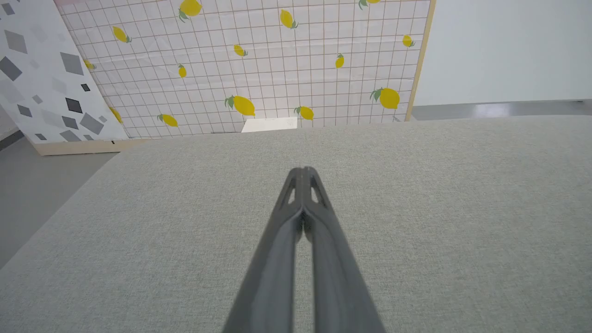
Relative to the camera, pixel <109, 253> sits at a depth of 10.2 inches.
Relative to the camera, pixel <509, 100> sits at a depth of 42.1 inches.
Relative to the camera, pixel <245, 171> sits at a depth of 14.0 inches.
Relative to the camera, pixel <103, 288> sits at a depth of 8.8 inches.
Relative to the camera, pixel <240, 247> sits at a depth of 9.7 inches.
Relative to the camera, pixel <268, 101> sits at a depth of 36.8 inches.
